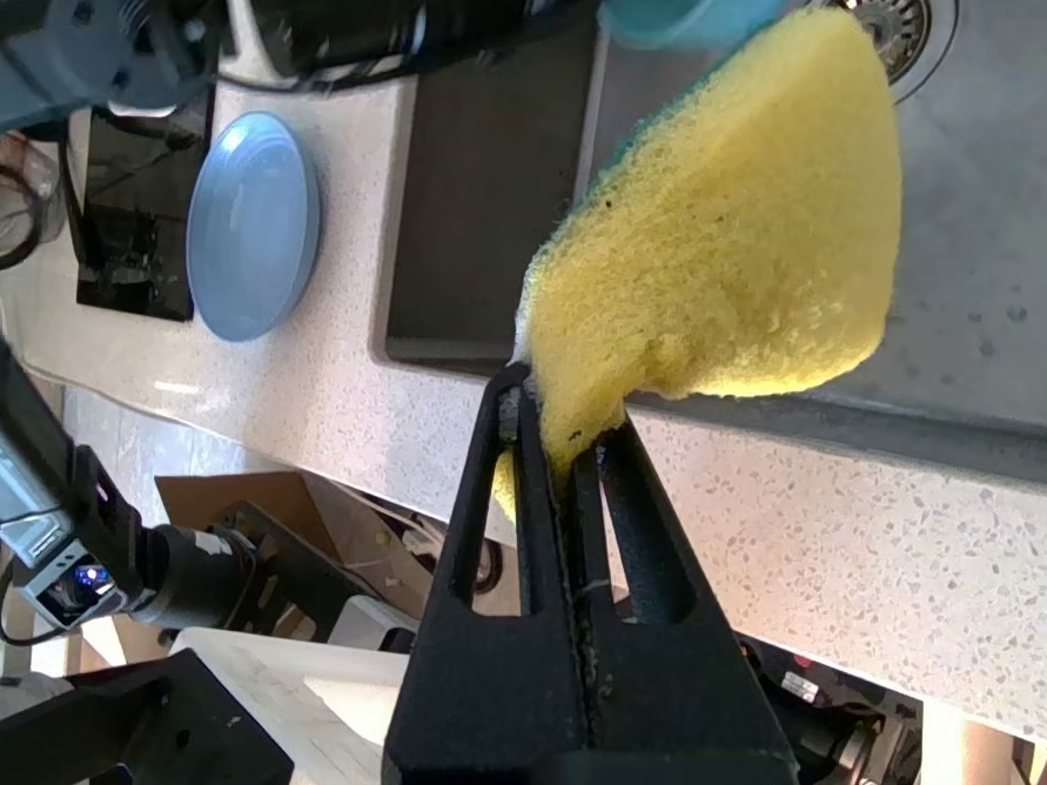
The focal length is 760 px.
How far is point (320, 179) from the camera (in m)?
0.638
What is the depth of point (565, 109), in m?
0.703
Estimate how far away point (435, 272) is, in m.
0.628
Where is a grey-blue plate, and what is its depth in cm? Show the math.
Pixel: (253, 215)
Endpoints: (243, 341), (263, 112)
Size in the image = sqrt((263 - 243)**2 + (341 - 112)**2) = 230 px
Real size ~ 19.6 cm
Distance = focal length * real size / size in the image = 760 * 19.6 / 230 = 64.8 cm
